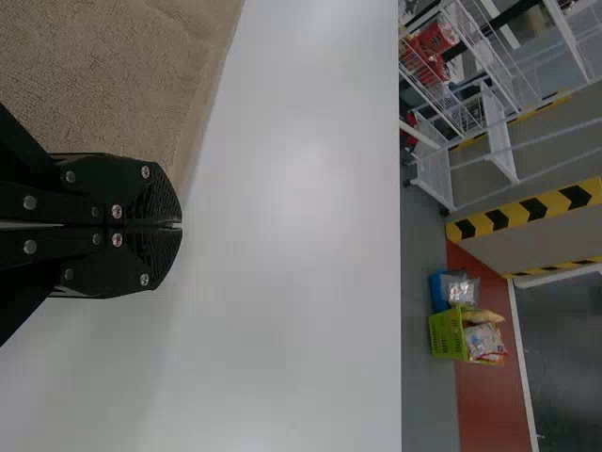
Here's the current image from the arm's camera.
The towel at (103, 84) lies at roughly 23.8 centimetres from the camera.
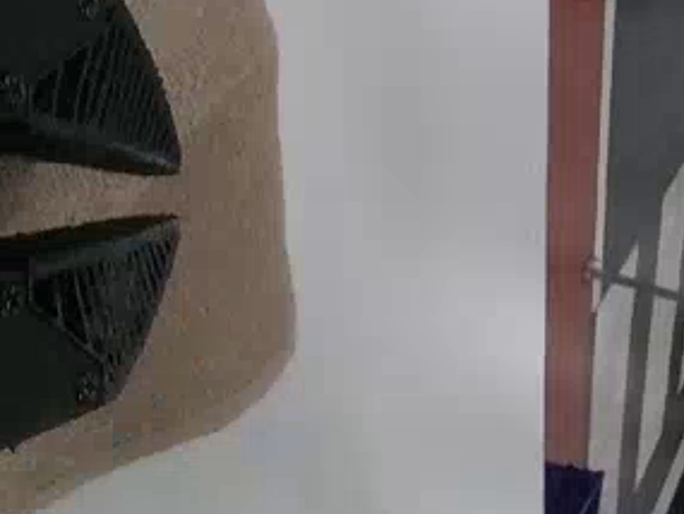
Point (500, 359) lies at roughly 67.9 centimetres from the camera.
